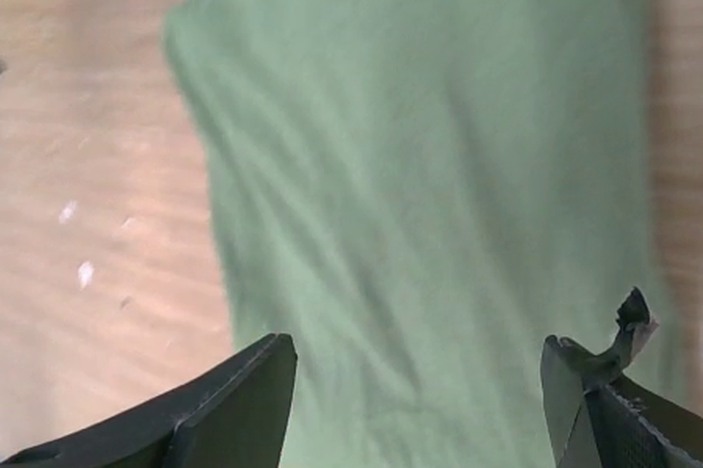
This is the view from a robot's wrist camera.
Check whether the green cloth at (412, 82) sits less than 260 mm away from the jaw tips. Answer yes or no.
yes

